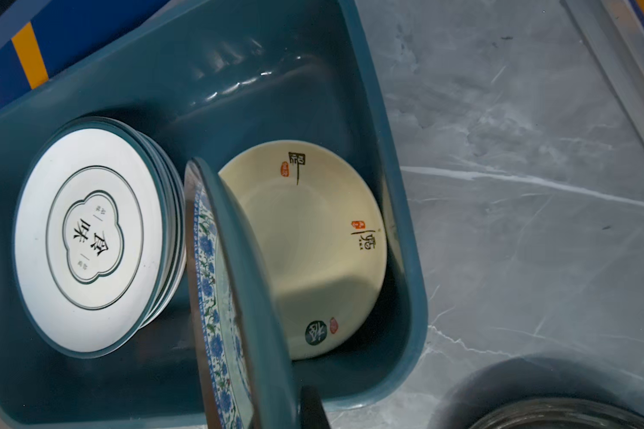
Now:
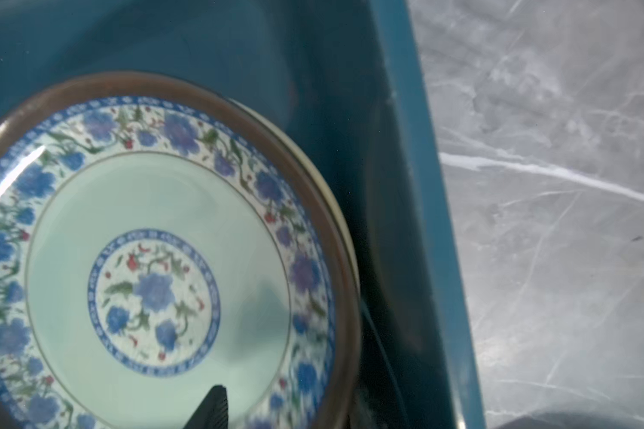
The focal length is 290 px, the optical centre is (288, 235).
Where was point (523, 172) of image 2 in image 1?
[506, 181]
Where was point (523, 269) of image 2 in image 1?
[510, 247]
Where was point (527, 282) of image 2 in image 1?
[514, 256]
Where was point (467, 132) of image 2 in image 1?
[463, 156]
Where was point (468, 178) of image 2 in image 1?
[465, 185]
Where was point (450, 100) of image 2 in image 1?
[451, 137]
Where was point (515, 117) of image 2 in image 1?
[498, 146]
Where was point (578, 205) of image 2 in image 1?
[552, 202]
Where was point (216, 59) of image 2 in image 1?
[309, 123]
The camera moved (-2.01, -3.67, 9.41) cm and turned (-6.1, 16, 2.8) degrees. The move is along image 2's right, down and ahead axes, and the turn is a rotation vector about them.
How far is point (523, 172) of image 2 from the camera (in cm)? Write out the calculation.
Match in image 1: (506, 181)
Lens distortion: small
Corrected for the turn = (506, 181) rotated by (6.1, -16, -2.8) degrees = (399, 151)
Shift in x = 399 - 523 = -124 px
Pixels from centre = 399 - 288 = 111 px
Depth = (focal length × move right - pixels from centre × move ahead) / shift = (290 × (-2.01) - 111 × 9.41) / (-124) = (-582.9 - 1044.51) / (-124) = -1627.41 / (-124) = 13.1 cm
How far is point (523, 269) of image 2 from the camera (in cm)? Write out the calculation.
Match in image 1: (510, 247)
Lens distortion: small
Corrected for the turn = (510, 247) rotated by (6.1, -16, -2.8) degrees = (402, 209)
Shift in x = 402 - 523 = -121 px
Pixels from centre = 402 - 288 = 114 px
Depth = (focal length × move right - pixels from centre × move ahead) / shift = (290 × (-2.01) - 114 × 9.41) / (-121) = (-582.9 - 1072.74) / (-121) = -1655.64 / (-121) = 13.7 cm
